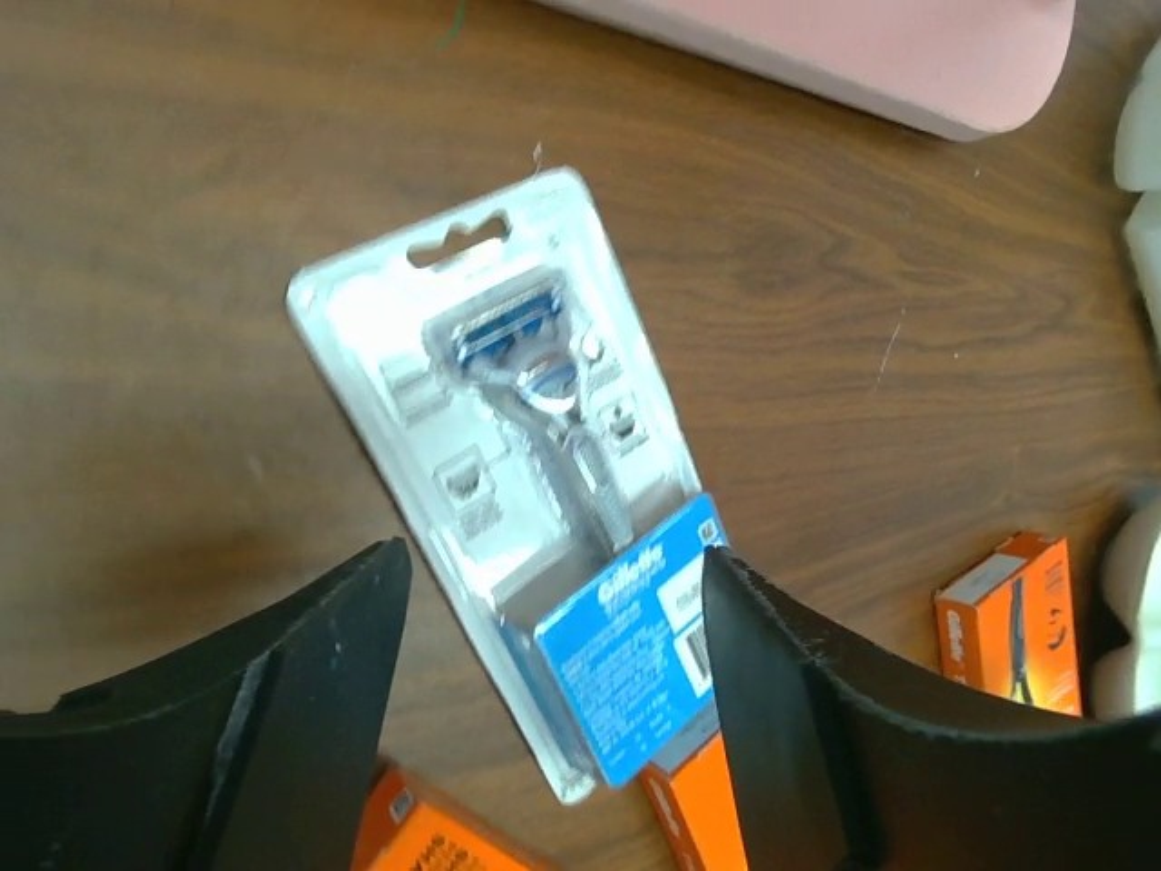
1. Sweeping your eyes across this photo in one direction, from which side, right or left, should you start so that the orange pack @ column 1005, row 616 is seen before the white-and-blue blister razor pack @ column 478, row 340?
Right
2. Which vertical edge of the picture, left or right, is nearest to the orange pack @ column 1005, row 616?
Right
